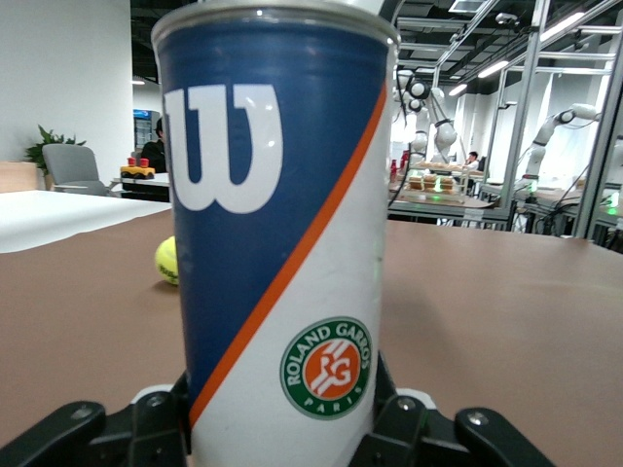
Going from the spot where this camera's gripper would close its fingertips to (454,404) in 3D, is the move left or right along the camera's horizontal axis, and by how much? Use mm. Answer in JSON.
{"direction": "right", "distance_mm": 121}

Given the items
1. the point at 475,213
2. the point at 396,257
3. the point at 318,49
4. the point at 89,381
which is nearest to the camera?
the point at 318,49

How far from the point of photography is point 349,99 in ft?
0.294

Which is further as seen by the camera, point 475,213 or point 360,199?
point 475,213

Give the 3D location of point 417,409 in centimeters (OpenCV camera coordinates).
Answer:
(3.0, 5.1, 11.1)

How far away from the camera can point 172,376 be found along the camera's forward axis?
1.007 ft

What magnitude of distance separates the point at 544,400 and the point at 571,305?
290 mm

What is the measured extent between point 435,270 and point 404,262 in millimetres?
63

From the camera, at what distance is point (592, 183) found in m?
1.060

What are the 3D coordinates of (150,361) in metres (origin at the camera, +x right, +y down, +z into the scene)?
(-0.142, 0.107, 0.325)

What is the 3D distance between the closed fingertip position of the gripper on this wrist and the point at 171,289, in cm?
36.8

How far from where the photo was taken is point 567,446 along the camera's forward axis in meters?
0.261

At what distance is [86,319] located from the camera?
390mm

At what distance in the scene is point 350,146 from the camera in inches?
3.65

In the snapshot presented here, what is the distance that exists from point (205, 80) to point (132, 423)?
0.302 feet

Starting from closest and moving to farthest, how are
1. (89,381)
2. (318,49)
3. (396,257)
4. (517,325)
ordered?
1. (318,49)
2. (89,381)
3. (517,325)
4. (396,257)

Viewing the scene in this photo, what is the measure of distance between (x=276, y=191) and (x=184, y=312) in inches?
1.93

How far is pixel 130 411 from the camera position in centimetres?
10.9

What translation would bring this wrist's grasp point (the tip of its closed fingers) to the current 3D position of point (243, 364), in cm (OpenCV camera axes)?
(-0.9, -2.8, -6.3)

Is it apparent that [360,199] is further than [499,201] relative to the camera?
No

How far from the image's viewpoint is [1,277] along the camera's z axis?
0.483 meters

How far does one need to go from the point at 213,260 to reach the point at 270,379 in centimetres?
3.6

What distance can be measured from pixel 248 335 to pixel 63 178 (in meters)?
2.702

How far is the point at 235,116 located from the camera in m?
0.088

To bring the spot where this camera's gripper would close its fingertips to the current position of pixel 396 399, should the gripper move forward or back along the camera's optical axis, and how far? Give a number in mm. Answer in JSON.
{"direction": "back", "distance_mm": 47}

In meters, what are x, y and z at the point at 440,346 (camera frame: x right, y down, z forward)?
(0.131, 0.113, 0.390)
